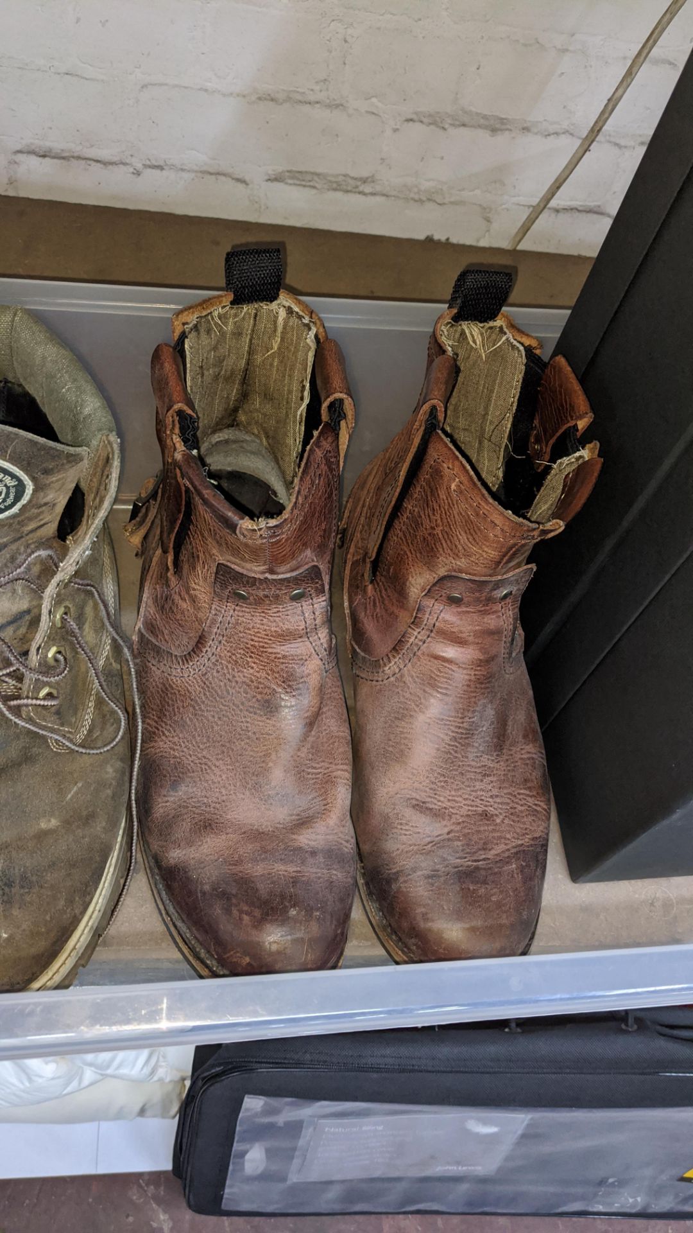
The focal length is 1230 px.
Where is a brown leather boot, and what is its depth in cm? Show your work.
Location: (247, 634)
Edge pixels: (242, 249), (247, 970)
Apparent size = √((247 - 242)² + (970 - 249)²) = 721 px
Real size ≈ 33.0 cm
Depth = focal length × real size / apparent size = 1230 × 33.0 / 721 = 56.3 cm
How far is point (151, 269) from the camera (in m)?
0.799
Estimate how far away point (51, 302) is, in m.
0.659
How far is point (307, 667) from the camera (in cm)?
56.6
